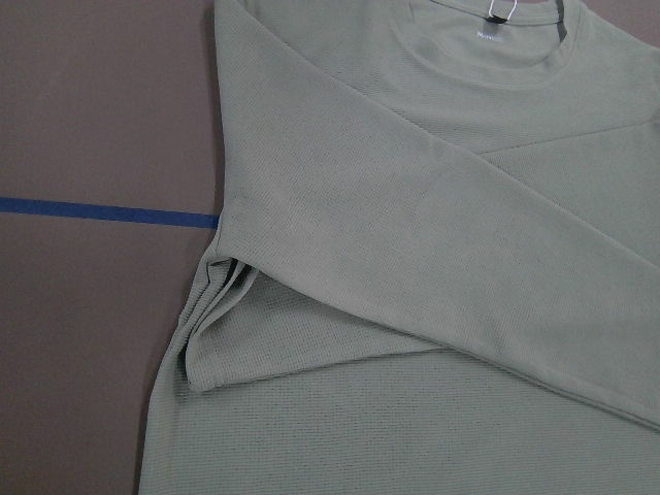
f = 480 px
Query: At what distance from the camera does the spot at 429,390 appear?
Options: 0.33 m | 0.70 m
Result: 0.33 m
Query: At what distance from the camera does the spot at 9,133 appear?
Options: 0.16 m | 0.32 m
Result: 0.32 m
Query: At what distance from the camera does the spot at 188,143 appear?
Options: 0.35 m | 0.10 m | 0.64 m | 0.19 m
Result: 0.35 m
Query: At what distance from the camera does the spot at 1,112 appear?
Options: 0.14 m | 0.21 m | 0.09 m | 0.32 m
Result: 0.32 m
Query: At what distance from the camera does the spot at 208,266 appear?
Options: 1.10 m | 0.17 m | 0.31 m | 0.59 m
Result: 0.31 m
